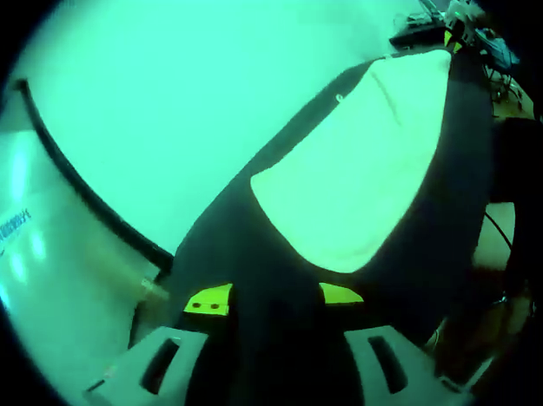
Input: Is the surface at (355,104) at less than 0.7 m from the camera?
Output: Yes
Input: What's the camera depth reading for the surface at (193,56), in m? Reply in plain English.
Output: I'd say 0.495 m.
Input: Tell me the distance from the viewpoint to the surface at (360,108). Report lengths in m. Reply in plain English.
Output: Approximately 0.338 m.
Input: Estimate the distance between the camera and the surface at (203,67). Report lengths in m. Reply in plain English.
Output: Approximately 0.529 m.
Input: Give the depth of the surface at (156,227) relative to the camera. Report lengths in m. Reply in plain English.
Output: That's 0.664 m.
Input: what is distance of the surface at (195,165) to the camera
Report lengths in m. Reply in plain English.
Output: I'd estimate 0.654 m.
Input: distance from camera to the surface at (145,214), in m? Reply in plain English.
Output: Close to 0.630 m.
